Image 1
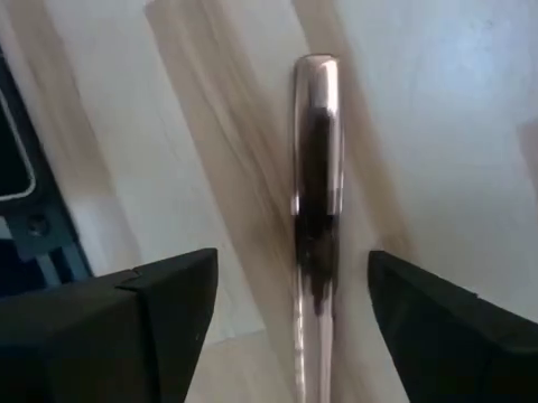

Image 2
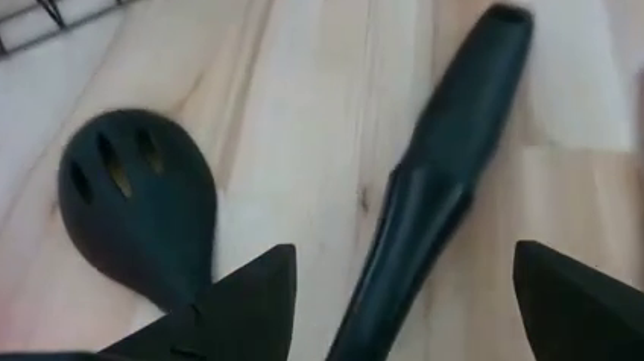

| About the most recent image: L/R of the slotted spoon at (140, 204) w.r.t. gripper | Left. |
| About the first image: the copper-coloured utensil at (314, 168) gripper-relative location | Right: 0 cm, up: 3 cm, back: 0 cm. |
